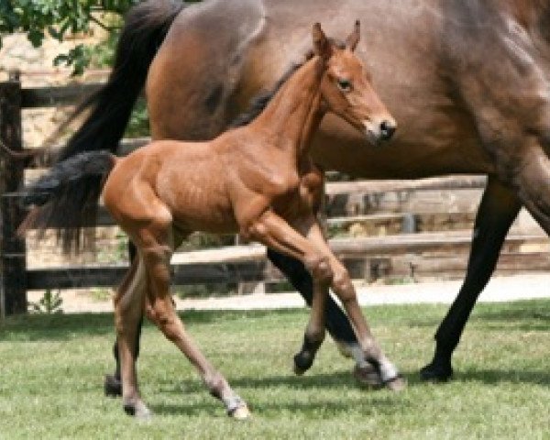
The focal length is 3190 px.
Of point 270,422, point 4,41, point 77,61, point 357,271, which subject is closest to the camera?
point 270,422

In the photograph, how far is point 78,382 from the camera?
55.6 feet

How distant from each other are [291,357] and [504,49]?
4.14 metres

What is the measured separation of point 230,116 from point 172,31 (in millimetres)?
814

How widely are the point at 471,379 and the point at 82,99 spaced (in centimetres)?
354

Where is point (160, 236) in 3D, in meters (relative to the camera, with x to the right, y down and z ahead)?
(-0.48, 0.07, 13.54)

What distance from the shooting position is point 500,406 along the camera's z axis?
1355 centimetres

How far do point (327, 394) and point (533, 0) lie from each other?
2.26m

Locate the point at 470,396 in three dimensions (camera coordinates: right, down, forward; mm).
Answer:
(876, 790, 14281)

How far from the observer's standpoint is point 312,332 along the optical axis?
1376 cm

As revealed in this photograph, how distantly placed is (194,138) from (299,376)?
5.09ft

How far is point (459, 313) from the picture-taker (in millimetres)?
16594

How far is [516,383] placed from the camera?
49.8 feet

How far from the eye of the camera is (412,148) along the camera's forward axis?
15.8 metres

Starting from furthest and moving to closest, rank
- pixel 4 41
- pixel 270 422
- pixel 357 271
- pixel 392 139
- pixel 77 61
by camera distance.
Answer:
pixel 4 41 → pixel 357 271 → pixel 77 61 → pixel 392 139 → pixel 270 422

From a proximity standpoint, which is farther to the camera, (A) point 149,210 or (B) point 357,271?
(B) point 357,271

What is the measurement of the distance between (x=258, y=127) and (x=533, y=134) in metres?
1.87

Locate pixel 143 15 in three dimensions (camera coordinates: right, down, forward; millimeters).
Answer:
(-749, -1166, 18156)

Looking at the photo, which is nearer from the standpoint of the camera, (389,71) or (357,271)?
(389,71)

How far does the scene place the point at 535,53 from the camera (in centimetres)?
1530

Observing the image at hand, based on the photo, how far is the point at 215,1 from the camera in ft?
57.5

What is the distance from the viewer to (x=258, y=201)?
13.3 m

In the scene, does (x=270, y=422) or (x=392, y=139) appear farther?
(x=392, y=139)
